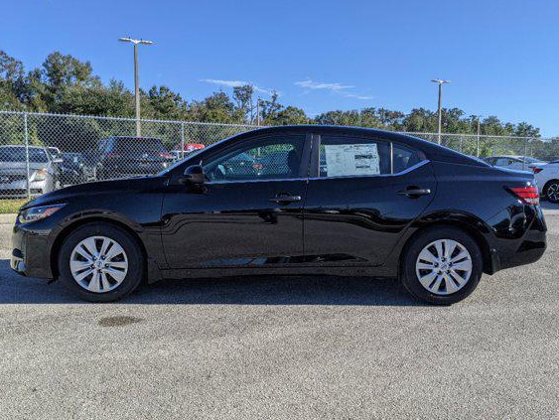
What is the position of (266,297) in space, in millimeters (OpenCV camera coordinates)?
(-122, 823, 4740)

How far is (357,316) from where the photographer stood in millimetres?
4213

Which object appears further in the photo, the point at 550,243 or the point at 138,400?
the point at 550,243

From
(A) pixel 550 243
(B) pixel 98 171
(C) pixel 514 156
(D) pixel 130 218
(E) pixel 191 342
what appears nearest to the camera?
(E) pixel 191 342

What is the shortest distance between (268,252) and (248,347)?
1051 mm

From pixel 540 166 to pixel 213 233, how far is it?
13119mm

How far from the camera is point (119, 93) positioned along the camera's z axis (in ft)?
141

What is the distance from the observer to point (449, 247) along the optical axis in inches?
176

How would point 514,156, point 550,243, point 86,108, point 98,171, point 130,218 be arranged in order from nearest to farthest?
1. point 130,218
2. point 550,243
3. point 98,171
4. point 514,156
5. point 86,108

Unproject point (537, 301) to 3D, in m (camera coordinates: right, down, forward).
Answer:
(2.38, 0.84, 4.67)

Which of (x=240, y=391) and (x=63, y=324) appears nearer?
(x=240, y=391)

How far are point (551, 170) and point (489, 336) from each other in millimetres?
12086

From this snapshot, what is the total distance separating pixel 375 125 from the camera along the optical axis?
7143 cm

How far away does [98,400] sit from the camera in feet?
9.21

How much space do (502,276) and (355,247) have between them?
6.84 feet

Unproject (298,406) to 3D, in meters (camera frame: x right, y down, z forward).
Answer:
(0.10, 1.07, 2.75)

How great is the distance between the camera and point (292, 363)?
10.8 feet

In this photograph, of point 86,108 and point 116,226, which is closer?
point 116,226

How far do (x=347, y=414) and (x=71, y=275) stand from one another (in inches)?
114

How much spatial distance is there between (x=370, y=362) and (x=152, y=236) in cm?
219

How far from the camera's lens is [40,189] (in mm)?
11552

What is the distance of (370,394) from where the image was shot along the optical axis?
9.51 ft

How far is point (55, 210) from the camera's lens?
4.45 metres
